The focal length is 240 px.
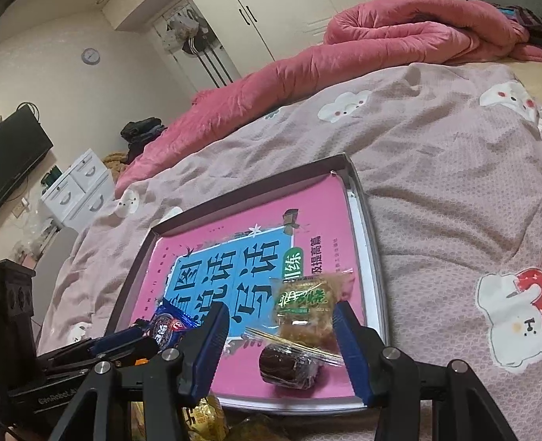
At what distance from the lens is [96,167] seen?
1336mm

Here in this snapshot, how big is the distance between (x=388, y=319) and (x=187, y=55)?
11.649ft

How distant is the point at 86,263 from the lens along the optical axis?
1.506ft

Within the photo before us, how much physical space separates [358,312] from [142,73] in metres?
3.21

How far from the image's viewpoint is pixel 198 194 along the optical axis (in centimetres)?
40.0

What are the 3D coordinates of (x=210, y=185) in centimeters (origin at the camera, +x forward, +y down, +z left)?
(39.5, -6.0, 10.1)

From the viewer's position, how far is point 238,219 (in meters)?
0.29

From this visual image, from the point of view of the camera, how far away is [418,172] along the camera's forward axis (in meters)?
0.18

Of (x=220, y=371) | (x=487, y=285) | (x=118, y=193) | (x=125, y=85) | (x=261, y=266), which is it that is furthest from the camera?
(x=125, y=85)

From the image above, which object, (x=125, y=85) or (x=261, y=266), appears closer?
(x=261, y=266)

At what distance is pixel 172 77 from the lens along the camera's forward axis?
8.942 ft

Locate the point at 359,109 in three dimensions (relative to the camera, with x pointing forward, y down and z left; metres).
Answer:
(0.314, -0.166, -0.127)

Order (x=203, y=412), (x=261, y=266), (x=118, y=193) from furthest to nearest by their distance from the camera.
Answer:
(x=118, y=193), (x=261, y=266), (x=203, y=412)

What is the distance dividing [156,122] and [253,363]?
2.41 meters

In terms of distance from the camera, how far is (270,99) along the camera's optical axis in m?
0.61

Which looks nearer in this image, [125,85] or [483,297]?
[483,297]

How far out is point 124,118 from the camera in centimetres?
196.1

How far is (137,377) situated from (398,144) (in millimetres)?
273

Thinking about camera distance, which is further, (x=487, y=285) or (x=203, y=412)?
(x=487, y=285)

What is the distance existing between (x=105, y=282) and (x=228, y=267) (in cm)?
28.0

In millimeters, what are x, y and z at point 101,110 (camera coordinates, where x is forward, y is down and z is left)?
(1702, -1077, 1595)

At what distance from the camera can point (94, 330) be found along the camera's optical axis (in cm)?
28.5

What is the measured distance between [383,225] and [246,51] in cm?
257.4
